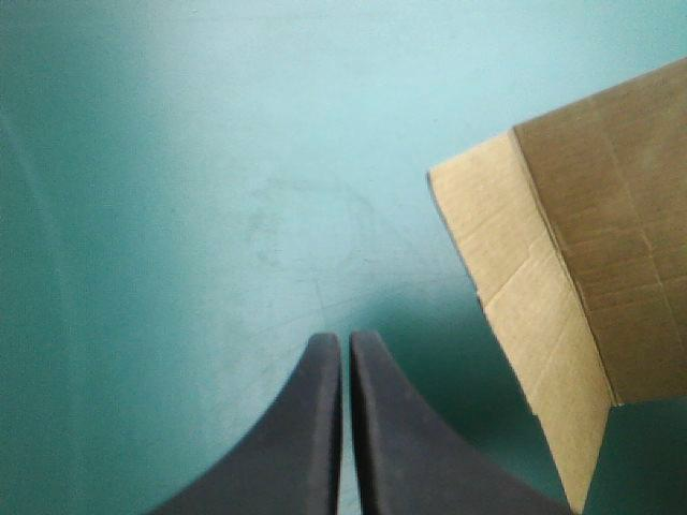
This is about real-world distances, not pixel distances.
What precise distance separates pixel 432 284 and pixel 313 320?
0.09 m

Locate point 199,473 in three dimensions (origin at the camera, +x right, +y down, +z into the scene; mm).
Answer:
(-76, 131, 289)

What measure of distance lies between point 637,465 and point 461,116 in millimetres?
284

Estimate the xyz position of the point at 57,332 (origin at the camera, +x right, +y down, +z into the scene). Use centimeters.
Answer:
(-16.1, 5.8, 30.7)

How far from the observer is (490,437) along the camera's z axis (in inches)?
13.20

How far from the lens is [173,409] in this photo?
30.1 cm

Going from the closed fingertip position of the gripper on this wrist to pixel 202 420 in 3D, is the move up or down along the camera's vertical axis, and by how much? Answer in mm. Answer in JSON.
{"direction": "down", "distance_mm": 75}

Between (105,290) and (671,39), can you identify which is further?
(671,39)

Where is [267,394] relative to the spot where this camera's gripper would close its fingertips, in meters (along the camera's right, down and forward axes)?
(-0.044, 0.065, 0.196)

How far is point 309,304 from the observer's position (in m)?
0.35

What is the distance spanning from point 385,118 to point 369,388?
36.3 centimetres

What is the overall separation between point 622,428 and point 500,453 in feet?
0.30

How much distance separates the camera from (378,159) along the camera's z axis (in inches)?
16.18

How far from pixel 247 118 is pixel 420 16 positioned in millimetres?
206

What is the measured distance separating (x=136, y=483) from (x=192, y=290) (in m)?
0.11

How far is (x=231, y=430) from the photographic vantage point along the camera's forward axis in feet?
0.99

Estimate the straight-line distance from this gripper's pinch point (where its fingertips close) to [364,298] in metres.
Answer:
0.24

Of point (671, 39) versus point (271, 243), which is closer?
point (271, 243)

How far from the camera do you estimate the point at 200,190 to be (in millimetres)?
367

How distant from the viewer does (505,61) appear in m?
0.49

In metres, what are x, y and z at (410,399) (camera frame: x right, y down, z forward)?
(0.012, 0.027, 0.086)

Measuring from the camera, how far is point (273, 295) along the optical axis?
1.130 feet

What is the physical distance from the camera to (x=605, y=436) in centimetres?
35.4

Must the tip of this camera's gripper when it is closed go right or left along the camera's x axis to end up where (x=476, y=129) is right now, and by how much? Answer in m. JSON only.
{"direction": "right", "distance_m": 0.113}
